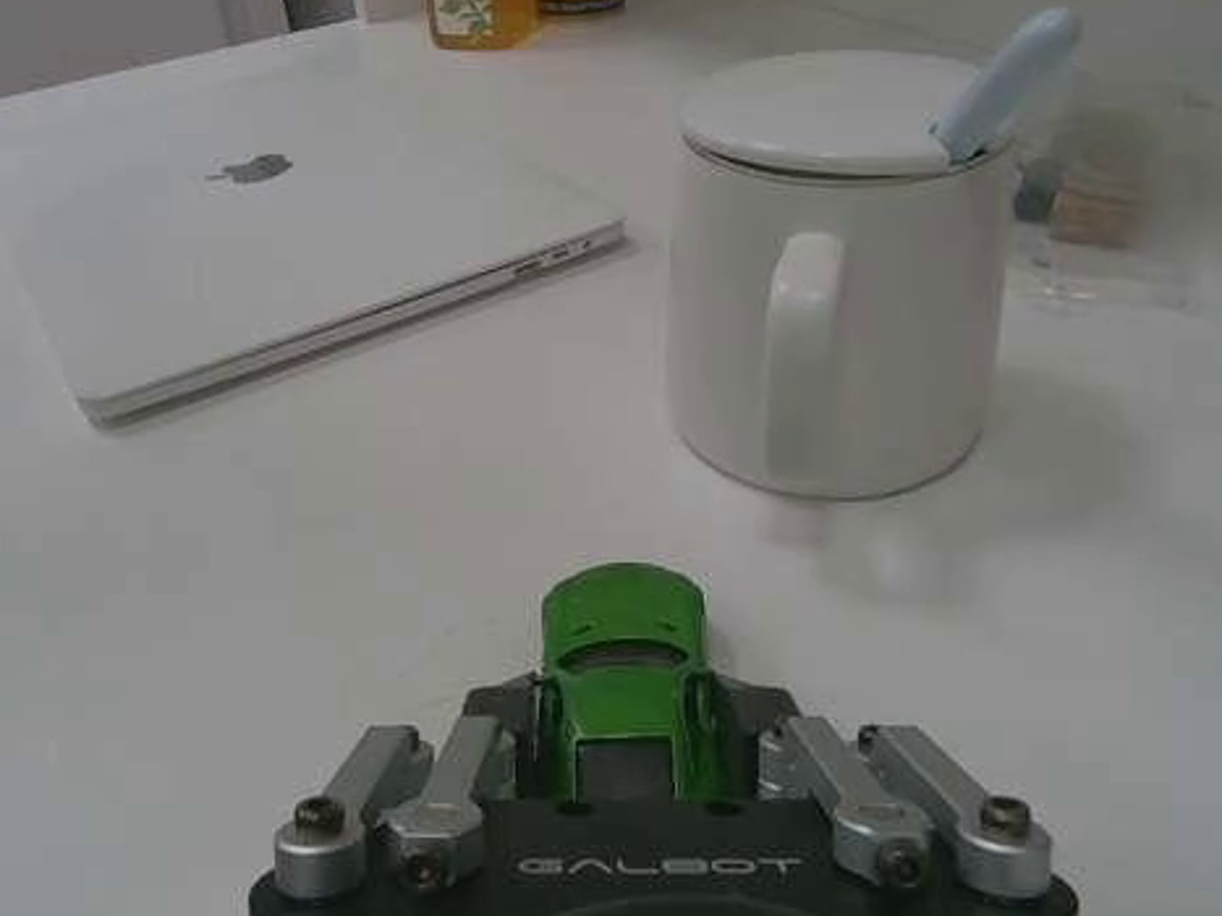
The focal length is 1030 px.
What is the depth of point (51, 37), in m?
1.892
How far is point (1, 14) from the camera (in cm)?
185.2
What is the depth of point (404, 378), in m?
0.333
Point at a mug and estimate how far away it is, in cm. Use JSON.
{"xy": [828, 276], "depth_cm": 21.4}
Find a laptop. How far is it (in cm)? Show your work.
Location: (286, 249)
Opposite edges: (31, 301), (492, 137)
Apparent size = sqrt((492 - 31)**2 + (301 - 137)**2) = 489 px
Real size ~ 20.3 cm
Depth = focal length * real size / apparent size = 1030 * 20.3 / 489 = 42.8 cm
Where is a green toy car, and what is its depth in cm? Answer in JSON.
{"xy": [626, 679], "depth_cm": 20.3}
